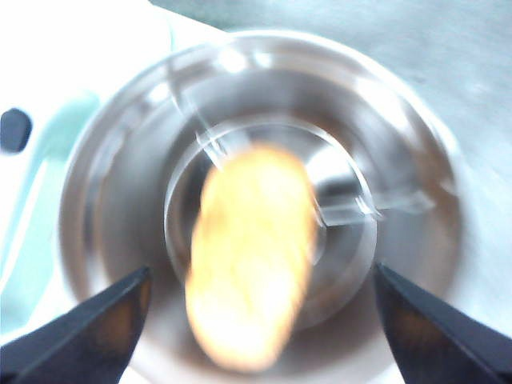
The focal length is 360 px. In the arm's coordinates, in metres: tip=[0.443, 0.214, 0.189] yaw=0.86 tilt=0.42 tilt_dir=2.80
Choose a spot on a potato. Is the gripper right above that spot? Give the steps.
Potato: at (251, 257)
Where the gripper would land: (273, 265)
Offset right in the picture ~ -0.010 m
Offset up in the picture ~ 0.004 m
Picture right, in the arm's axes = (cos(yaw), sin(yaw)) = (cos(0.86), sin(0.86)) = (0.652, 0.758)
Picture up, in the arm's axes = (-sin(yaw), cos(yaw)) = (-0.758, 0.652)
Move = offset right * picture right + offset up * picture up = -0.010 * (0.652, 0.758) + 0.004 * (-0.758, 0.652) = (-0.010, -0.005) m
Goal = tip + move = (0.443, 0.214) + (-0.010, -0.005) = (0.433, 0.209) m
Length of the move = sqrt((-0.010)**2 + (-0.005)**2) = 0.011 m
Lined up (within 0.02 m)? 0.011 < 0.02, so yes
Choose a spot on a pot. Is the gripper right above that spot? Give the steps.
Pot: at (120, 201)
Where the gripper would land: (273, 265)
Offset right in the picture ~ -0.071 m
Offset up in the picture ~ 0.026 m
Picture right, in the arm's axes = (cos(yaw), sin(yaw)) = (cos(0.86), sin(0.86)) = (0.652, 0.758)
Picture up, in the arm's axes = (-sin(yaw), cos(yaw)) = (-0.758, 0.652)
Move = offset right * picture right + offset up * picture up = -0.071 * (0.652, 0.758) + 0.026 * (-0.758, 0.652) = (-0.066, -0.037) m
Goal = tip + move = (0.443, 0.214) + (-0.066, -0.037) = (0.377, 0.177) m
Length of the move = sqrt((-0.066)**2 + (-0.037)**2) = 0.076 m
Lined up (within 0.02 m)? 0.076 >= 0.02, so no
